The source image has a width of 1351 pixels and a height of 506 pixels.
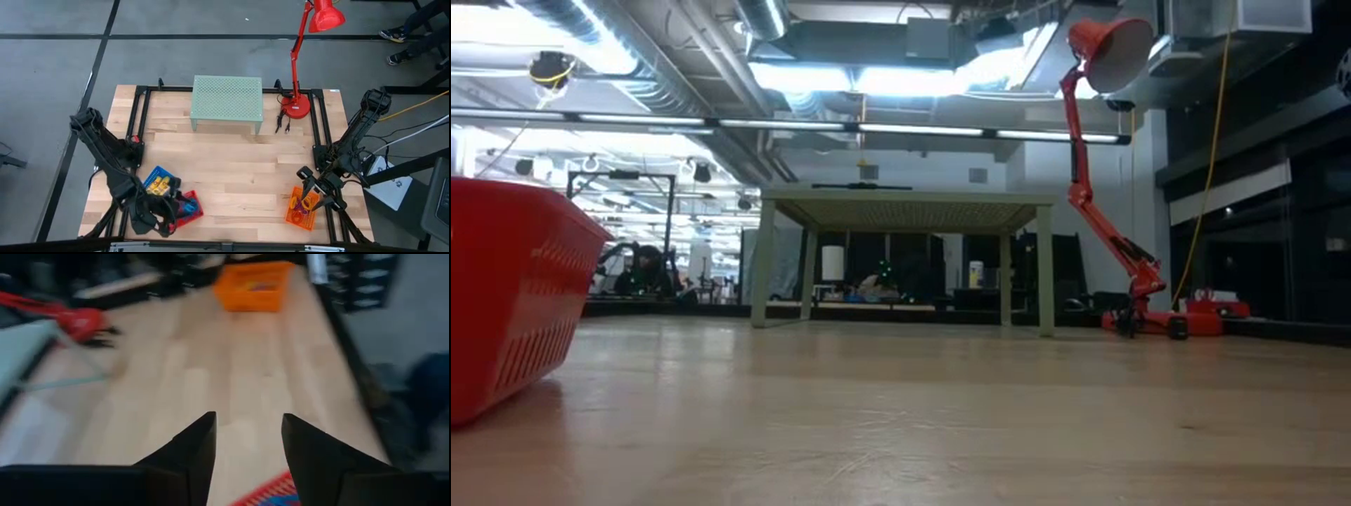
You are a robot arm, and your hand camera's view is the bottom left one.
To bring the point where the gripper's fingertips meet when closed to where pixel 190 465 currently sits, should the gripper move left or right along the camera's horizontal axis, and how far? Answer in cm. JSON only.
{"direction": "left", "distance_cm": 2.0}

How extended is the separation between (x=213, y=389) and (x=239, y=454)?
0.130 meters

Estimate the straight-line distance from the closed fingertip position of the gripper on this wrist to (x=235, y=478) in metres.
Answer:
0.226

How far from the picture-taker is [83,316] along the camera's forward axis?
594 mm

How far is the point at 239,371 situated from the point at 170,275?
383mm

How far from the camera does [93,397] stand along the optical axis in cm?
46.7

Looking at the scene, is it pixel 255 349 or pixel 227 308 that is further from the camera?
pixel 227 308

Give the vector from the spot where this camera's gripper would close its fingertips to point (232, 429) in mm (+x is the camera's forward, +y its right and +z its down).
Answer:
(242, -1, 54)

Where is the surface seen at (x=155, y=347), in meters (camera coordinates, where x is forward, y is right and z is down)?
(0.520, -0.163, -0.080)

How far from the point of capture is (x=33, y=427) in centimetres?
45.5

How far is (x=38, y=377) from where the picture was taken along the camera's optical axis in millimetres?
556

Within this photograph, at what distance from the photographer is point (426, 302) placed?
1281 mm

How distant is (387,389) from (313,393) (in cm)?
9.7

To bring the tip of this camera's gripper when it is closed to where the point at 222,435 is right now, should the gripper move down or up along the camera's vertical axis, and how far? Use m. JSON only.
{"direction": "down", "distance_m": 0.063}

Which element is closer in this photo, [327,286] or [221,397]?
[221,397]

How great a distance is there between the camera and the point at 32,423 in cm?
46.3

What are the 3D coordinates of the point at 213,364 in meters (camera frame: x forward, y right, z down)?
(0.446, -0.025, -0.035)

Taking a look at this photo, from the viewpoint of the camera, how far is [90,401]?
0.465 metres

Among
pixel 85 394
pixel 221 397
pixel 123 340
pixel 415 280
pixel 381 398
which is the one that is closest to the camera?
pixel 381 398

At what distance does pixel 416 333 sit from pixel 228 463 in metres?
1.360

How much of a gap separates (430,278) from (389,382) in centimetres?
163.9

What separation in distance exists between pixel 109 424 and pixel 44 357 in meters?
0.373

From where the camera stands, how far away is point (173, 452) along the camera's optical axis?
6.6cm

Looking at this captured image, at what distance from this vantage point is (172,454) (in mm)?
65

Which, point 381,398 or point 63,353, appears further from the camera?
point 63,353

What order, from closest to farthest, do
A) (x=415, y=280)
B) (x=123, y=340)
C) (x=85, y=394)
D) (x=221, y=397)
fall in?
1. (x=221, y=397)
2. (x=85, y=394)
3. (x=123, y=340)
4. (x=415, y=280)

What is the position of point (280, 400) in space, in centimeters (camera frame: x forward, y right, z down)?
(36.4, 8.6, 2.8)
